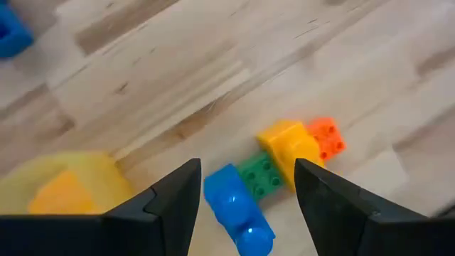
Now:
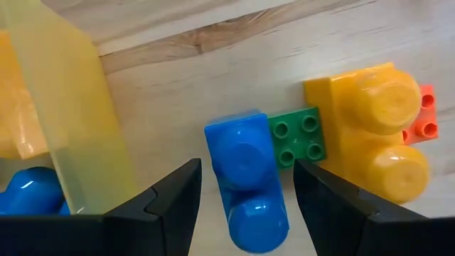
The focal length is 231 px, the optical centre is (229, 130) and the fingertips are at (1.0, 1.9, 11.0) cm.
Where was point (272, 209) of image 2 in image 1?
[259, 230]
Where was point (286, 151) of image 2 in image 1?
[259, 188]
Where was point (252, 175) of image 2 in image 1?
[241, 214]
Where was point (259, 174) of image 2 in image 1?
[246, 210]
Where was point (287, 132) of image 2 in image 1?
[255, 176]
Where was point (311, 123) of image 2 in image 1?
[267, 166]
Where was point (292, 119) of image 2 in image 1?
[255, 167]
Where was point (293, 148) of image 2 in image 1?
[263, 184]
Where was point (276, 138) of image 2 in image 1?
[249, 182]
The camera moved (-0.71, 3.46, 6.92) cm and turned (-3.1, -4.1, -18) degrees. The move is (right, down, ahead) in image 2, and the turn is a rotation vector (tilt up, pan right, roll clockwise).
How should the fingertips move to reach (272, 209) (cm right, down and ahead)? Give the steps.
Match in image 1: (259, 230)
Lens distortion: small
With the camera's turn undone = (259, 230) rotated by (3.1, 4.1, 18) degrees = (245, 223)
Shift in x = 245 - 272 = -27 px
Pixels from centre = 245 - 229 = 16 px
Depth = (focal length * move right - pixels from centre * move ahead) / shift = (231 * (-0.71) - 16 * 6.92) / (-27) = (-164.01 - 110.72) / (-27) = -274.73 / (-27) = 10.2 cm
Right of the camera = (x - centre x) * depth / focal length = (272 - 229) * 10.2 / 231 = 1.9 cm
Down from the camera = (y - centre y) * depth / focal length = (209 - 130) * 10.2 / 231 = 3.5 cm
Offset = (right, down, depth) - fingertips = (1.9, 3.5, 10.2) - (1.0, 1.9, 11.0) = (0.9, 1.6, -0.8) cm
Between the fingers? maybe
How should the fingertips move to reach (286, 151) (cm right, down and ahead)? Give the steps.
Match in image 1: (259, 188)
Lens distortion: small
With the camera's turn undone = (259, 188) rotated by (3.1, 4.1, 18) degrees = (258, 184)
Shift in y = 184 - 151 = 33 px
Pixels from centre = 184 - 130 = 54 px
Depth = (focal length * move down - pixels from centre * move ahead) / shift = (231 * 3.46 - 54 * 6.92) / 33 = (799.26 - 373.68) / 33 = 425.58 / 33 = 12.9 cm
Right of the camera = (x - centre x) * depth / focal length = (286 - 229) * 12.9 / 231 = 3.2 cm
Down from the camera = (y - centre y) * depth / focal length = (151 - 130) * 12.9 / 231 = 1.2 cm
Offset = (right, down, depth) - fingertips = (3.2, 1.2, 12.9) - (1.0, 1.9, 11.0) = (2.2, -0.7, 1.9) cm
Between the fingers? no
